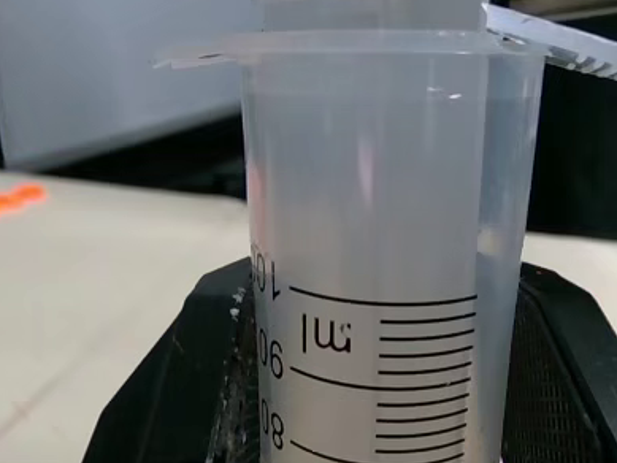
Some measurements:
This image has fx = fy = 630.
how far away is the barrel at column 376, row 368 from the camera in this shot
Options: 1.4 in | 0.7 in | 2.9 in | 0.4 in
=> 2.9 in
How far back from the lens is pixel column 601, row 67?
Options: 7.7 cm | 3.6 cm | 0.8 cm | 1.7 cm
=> 7.7 cm
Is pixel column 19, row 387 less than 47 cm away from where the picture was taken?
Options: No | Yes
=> Yes
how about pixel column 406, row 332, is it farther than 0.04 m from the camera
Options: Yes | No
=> Yes
